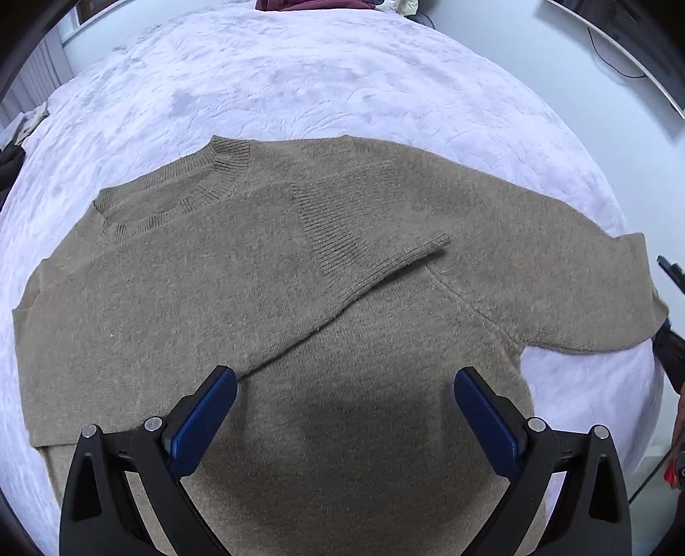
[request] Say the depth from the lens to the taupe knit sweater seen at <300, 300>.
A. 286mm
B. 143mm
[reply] B. 143mm
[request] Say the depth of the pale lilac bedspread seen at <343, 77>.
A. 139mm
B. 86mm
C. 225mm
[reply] C. 225mm
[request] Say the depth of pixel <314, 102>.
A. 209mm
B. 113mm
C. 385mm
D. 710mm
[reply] A. 209mm
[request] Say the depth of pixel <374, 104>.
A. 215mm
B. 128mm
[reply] A. 215mm
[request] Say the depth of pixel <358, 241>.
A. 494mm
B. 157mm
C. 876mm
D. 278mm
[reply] B. 157mm
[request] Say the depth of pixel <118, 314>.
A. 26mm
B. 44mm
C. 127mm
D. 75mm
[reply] C. 127mm
